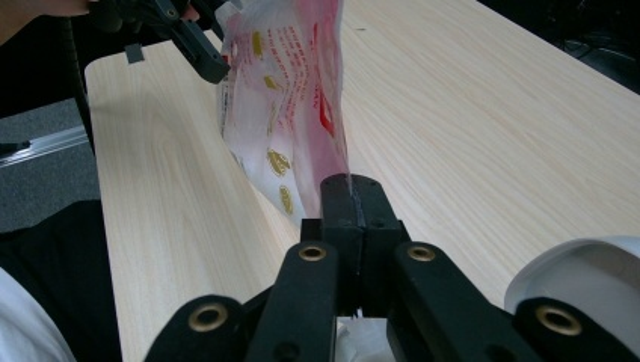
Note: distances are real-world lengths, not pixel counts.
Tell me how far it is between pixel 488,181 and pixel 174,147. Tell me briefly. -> Looks like 32.5 cm.
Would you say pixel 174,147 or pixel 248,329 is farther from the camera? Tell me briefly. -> Pixel 174,147, by depth.
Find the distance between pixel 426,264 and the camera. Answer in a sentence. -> I'd estimate 7.0 cm.
